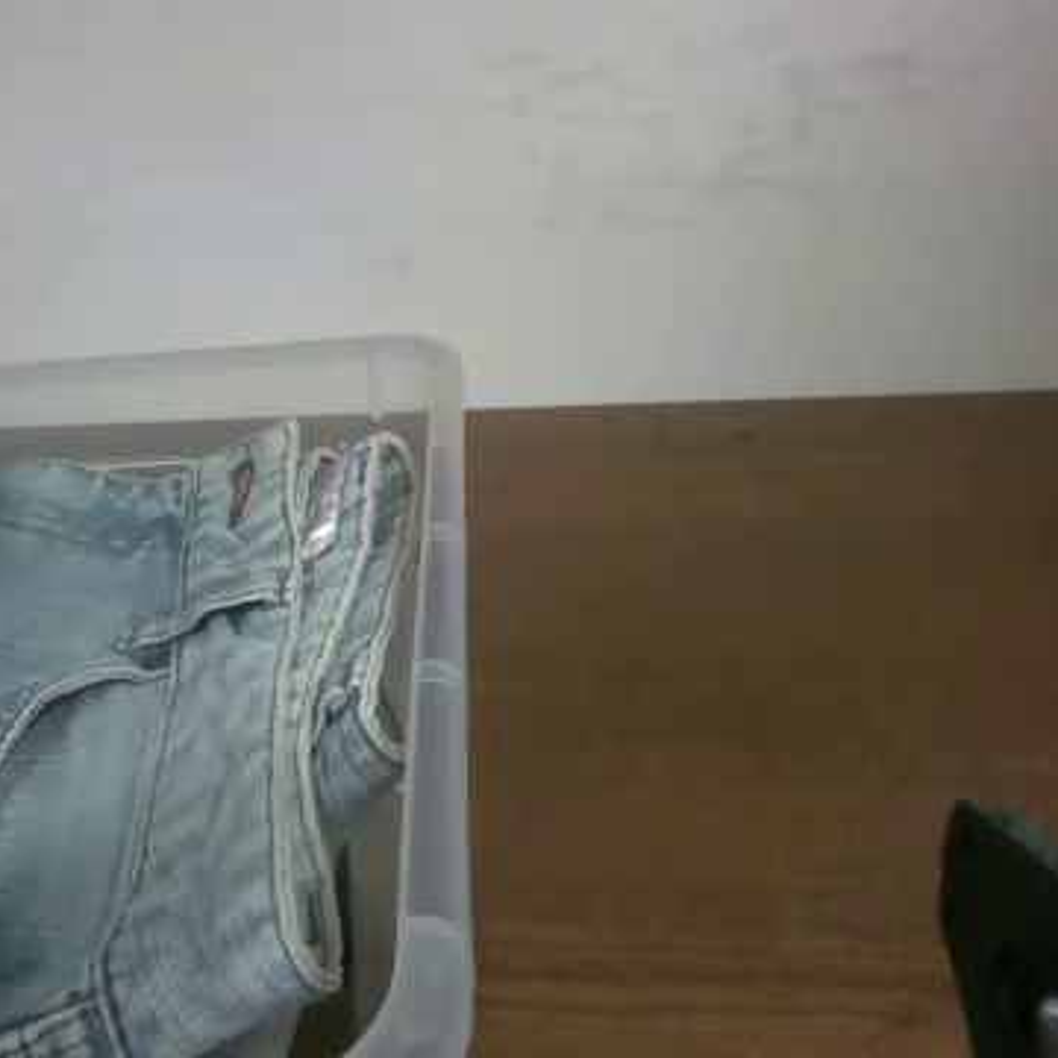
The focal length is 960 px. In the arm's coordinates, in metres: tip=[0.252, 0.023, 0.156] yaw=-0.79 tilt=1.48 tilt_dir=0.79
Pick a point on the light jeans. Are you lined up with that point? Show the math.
Light jeans: pixel (124, 706)
Going straight down, the gripper lands: below the image
Offset right in the image ≈ -0.080 m
Offset up in the image ≈ 0.125 m
Image right, in the arm's axes = (cos(yaw), sin(yaw)) = (cos(-0.79), sin(-0.79)) = (0.704, -0.710)
Image up, in the arm's axes = (-sin(yaw), cos(yaw)) = (0.710, 0.704)
Move = offset right · image right + offset up · image up = -0.080 · (0.704, -0.710) + 0.125 · (0.710, 0.704) = (0.032, 0.145) m
Target = tip + move = (0.252, 0.023) + (0.032, 0.145) = (0.284, 0.168) m
Length of the move = √(0.032² + 0.145²) = 0.148 m
Lined up (within 0.02 m)? 0.148 ≥ 0.02, so no
